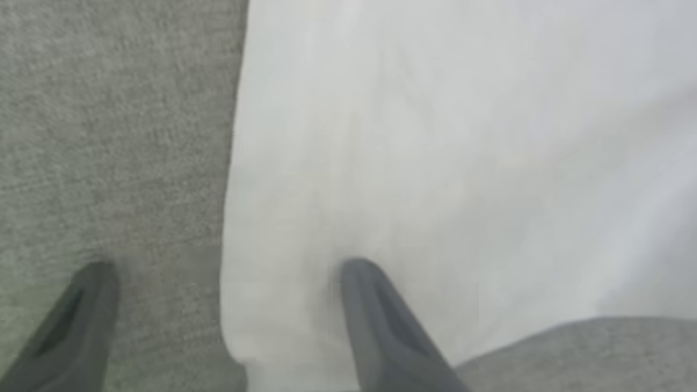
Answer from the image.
<question>Report the depth value at pixel x=670, y=60. In cm, please.</question>
<answer>13.5 cm or so.</answer>
<question>Depth reading at pixel x=358, y=278 (cm)?</question>
<answer>Roughly 9.8 cm.</answer>
<question>Of pixel x=149, y=340 and pixel x=632, y=227, which is a longer way from the camera?</question>
<answer>My answer is pixel x=632, y=227.</answer>
<question>How far apart, point to point, are pixel x=632, y=227 and pixel x=181, y=355 (cm)?</question>
<answer>My estimate is 9.5 cm.</answer>
<question>Please give distance of pixel x=149, y=340 from pixel x=675, y=23. In cm, please.</question>
<answer>Somewhere around 12.9 cm.</answer>
<question>Say the depth of pixel x=236, y=318. In cm, please.</question>
<answer>Looks like 10.1 cm.</answer>
